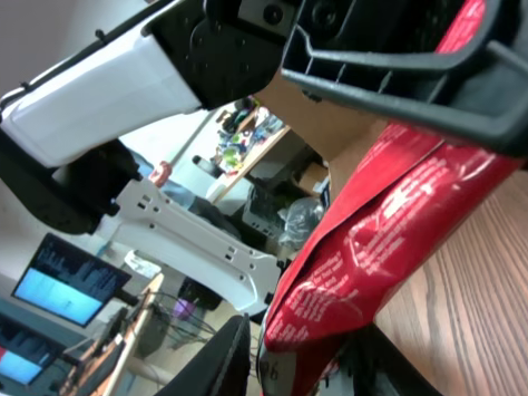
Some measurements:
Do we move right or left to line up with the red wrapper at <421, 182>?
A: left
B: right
B

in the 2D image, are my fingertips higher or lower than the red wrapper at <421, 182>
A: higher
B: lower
B

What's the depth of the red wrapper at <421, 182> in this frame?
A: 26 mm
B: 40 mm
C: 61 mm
C

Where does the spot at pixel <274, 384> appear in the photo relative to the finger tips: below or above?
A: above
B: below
B

